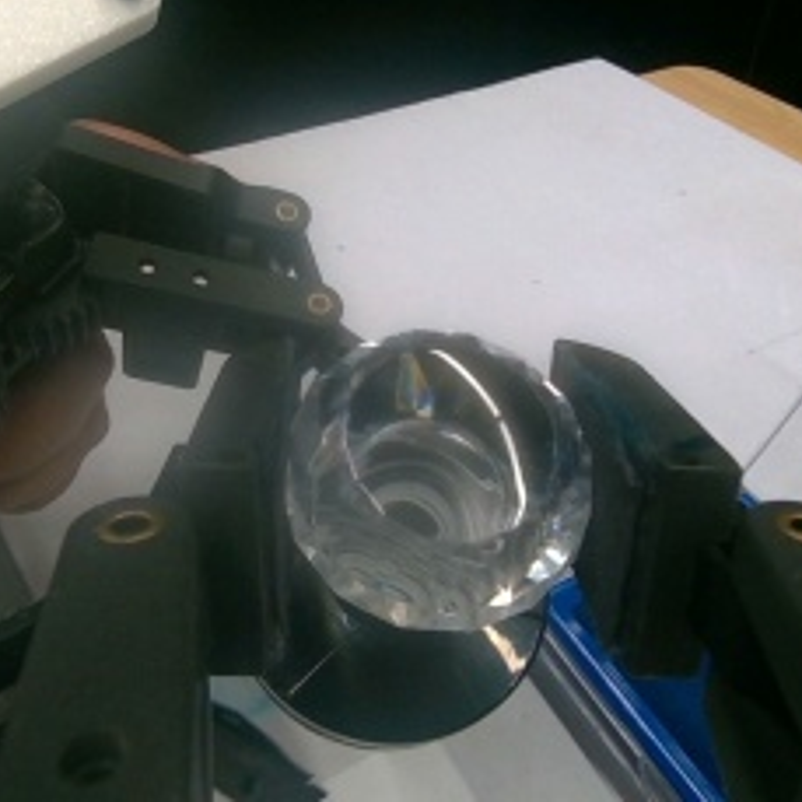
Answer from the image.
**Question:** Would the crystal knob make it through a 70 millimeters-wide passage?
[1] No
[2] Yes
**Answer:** [2] Yes

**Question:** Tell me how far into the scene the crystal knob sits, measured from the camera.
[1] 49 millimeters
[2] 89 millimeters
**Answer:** [2] 89 millimeters

